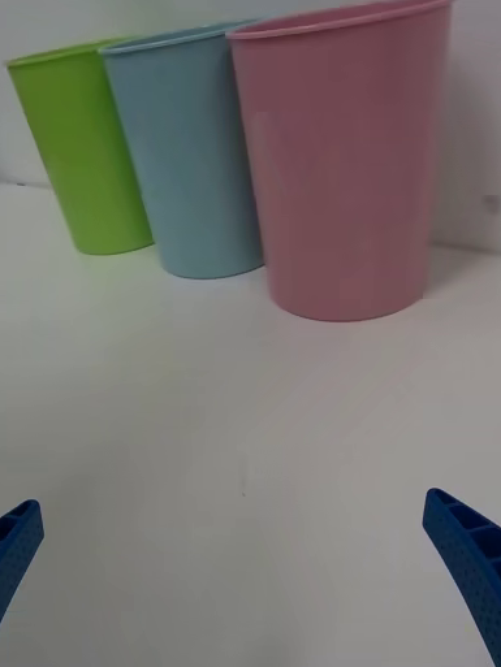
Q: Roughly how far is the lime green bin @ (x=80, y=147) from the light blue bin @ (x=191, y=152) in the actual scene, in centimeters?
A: 17.1 cm
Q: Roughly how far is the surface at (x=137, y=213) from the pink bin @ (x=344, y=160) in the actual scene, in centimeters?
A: 32.6 cm
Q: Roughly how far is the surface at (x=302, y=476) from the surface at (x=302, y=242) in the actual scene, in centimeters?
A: 19.6 cm
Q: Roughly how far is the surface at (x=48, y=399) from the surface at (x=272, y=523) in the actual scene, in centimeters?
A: 22.4 cm
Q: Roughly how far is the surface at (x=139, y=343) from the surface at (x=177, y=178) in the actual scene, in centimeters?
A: 16.2 cm
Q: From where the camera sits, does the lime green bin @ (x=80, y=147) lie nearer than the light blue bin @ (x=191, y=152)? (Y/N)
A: N
